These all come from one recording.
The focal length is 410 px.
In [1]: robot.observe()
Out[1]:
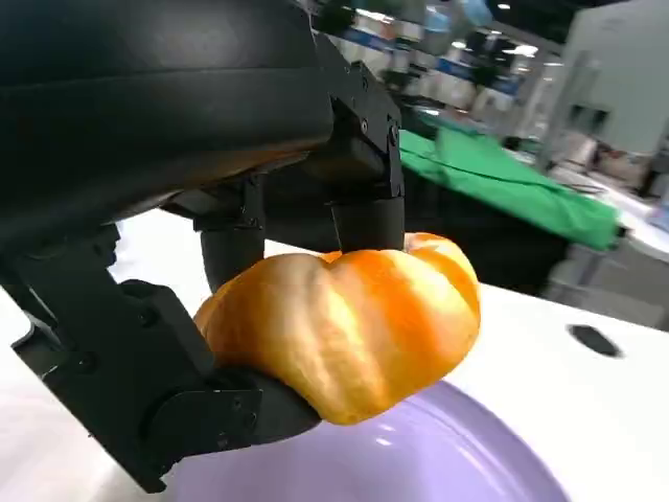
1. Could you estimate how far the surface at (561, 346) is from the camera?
Approximately 43.0 cm
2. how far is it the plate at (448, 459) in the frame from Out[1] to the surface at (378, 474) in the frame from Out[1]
Approximately 4.7 cm
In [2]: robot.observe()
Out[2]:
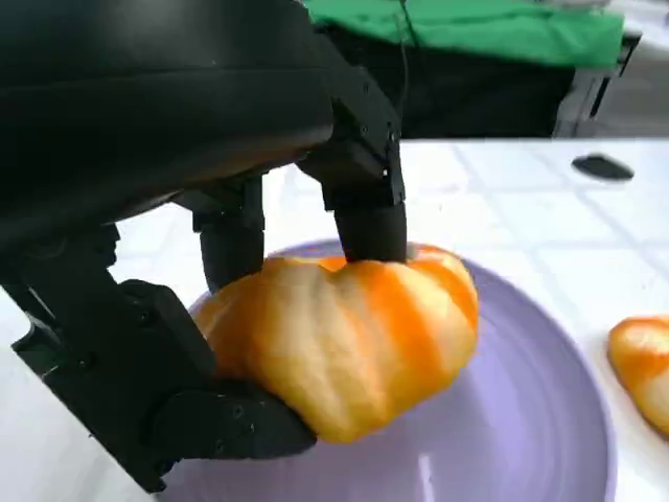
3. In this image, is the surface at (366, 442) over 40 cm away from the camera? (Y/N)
N
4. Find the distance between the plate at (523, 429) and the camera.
Approximately 18.5 cm
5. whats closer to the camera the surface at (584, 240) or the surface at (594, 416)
The surface at (594, 416)
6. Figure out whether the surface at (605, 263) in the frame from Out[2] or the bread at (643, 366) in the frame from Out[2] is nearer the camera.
The bread at (643, 366) in the frame from Out[2]
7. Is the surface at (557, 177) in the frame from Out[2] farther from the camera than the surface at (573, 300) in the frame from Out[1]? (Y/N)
N
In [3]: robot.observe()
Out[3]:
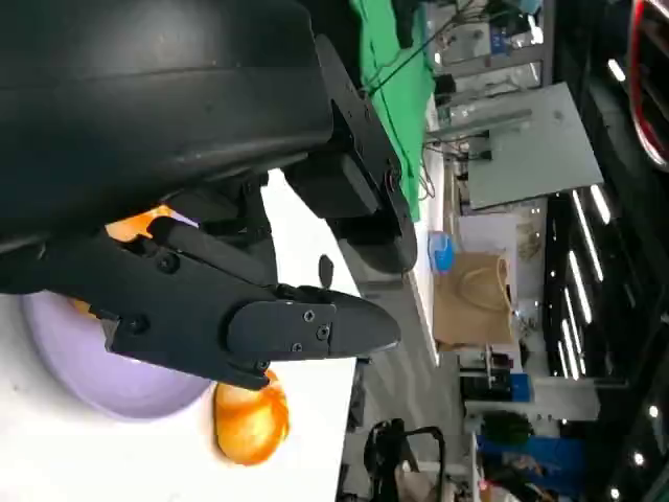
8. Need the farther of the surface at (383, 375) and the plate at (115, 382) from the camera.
The surface at (383, 375)
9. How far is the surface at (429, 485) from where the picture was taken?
Approximately 167.1 cm
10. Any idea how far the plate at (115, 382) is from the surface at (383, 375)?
Approximately 314.6 cm
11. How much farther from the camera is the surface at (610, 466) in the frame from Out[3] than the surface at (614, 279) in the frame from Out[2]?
439.0 cm
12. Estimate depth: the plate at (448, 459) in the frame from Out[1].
Approximately 24.0 cm
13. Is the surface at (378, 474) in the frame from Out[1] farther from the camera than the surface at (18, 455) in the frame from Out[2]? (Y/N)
Y
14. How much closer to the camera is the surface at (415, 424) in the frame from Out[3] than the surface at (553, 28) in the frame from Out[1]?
86.6 cm
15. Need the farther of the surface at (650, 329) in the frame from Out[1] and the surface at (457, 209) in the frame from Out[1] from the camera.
The surface at (457, 209) in the frame from Out[1]
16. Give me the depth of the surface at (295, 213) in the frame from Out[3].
Approximately 58.8 cm
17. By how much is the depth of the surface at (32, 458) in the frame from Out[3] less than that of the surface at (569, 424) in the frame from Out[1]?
8.6 cm
